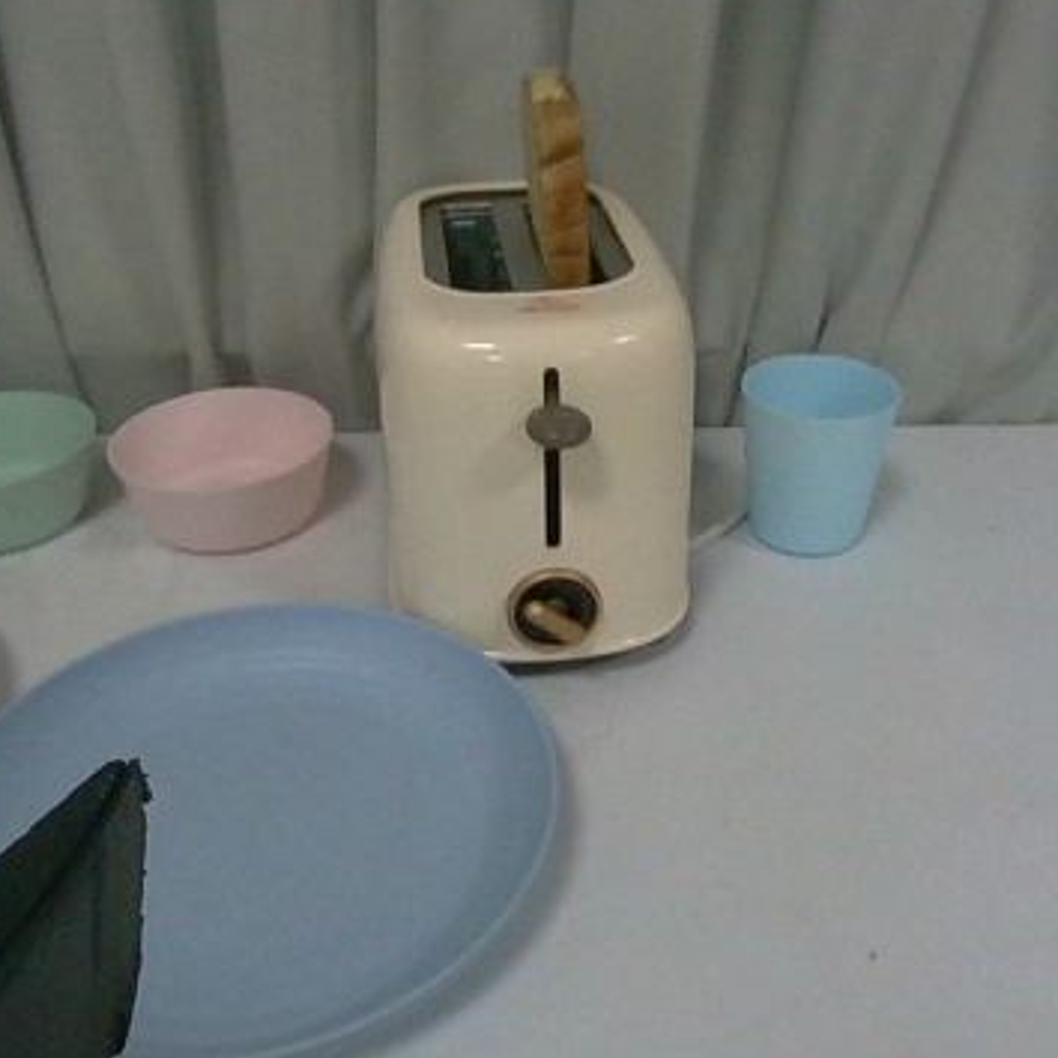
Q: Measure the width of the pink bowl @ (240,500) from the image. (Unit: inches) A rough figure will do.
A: 5 in
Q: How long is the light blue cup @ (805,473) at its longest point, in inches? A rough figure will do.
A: 4 in
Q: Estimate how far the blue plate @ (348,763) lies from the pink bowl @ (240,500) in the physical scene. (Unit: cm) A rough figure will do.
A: 17 cm
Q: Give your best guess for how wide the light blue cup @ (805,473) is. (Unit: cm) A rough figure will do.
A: 6 cm
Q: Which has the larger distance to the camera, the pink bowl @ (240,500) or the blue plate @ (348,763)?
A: the pink bowl
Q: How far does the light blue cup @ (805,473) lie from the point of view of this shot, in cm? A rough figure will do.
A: 57 cm
